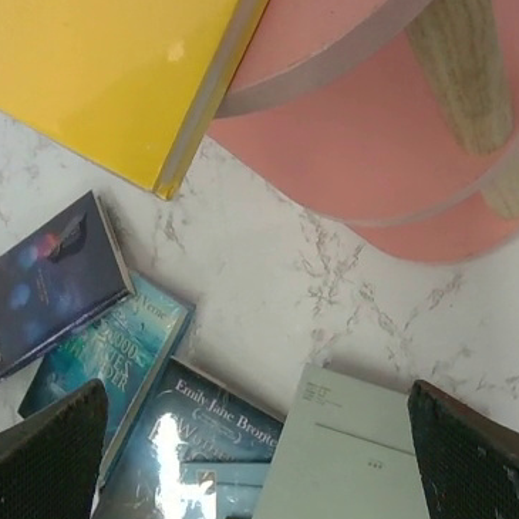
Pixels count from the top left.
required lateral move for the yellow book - Left.
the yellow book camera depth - 16.1 cm.
